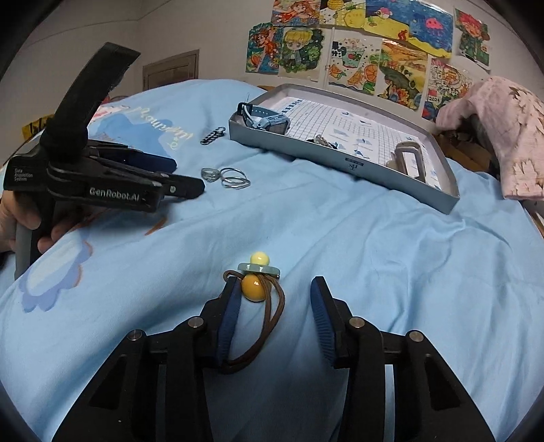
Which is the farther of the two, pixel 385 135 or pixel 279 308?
pixel 385 135

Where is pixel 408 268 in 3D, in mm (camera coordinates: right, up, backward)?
(102, -29, -133)

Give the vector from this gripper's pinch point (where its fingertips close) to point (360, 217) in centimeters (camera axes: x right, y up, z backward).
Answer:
(7.4, 4.7, -4.1)

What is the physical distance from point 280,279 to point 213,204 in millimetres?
90

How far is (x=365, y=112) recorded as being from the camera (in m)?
0.37

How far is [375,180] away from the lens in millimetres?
236

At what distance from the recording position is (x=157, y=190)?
0.380 feet

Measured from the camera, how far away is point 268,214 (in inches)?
6.12

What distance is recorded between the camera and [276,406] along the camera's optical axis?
71 mm

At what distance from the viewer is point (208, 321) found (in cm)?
7.6

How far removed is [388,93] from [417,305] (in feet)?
3.72

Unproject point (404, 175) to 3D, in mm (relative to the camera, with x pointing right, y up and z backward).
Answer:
(159, 66, -212)

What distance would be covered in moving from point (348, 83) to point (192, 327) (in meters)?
1.22

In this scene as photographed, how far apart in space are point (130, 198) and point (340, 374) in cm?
15.3

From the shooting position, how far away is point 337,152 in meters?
0.23

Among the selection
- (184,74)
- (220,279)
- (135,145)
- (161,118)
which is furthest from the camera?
(184,74)

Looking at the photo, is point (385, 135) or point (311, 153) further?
point (385, 135)

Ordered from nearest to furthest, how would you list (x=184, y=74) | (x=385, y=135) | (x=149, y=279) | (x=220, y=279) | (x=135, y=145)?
(x=149, y=279)
(x=220, y=279)
(x=135, y=145)
(x=385, y=135)
(x=184, y=74)

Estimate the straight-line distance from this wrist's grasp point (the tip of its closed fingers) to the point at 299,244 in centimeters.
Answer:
3.4

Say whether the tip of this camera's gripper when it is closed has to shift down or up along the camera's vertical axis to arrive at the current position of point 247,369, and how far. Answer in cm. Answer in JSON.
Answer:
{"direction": "down", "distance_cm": 2.8}

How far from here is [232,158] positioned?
25.0 cm

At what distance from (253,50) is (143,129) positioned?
1204 mm

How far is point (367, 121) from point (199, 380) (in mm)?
470

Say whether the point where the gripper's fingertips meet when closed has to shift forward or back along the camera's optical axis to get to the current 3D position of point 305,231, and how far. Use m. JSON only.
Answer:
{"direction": "forward", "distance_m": 0.024}

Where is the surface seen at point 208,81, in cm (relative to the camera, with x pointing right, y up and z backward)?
(-15.9, 36.2, -39.9)

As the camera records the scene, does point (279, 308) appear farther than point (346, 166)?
No

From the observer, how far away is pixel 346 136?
30.9 cm
